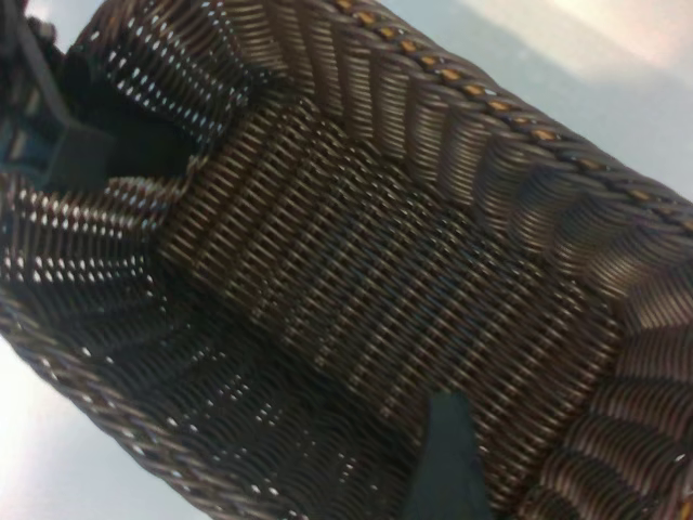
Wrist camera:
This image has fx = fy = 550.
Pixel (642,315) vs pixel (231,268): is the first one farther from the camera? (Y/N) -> N
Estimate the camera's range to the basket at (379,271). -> Around 28.3 cm
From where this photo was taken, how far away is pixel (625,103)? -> Around 29.1 cm
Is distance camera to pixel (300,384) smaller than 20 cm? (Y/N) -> N
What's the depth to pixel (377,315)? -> Around 27.9 cm
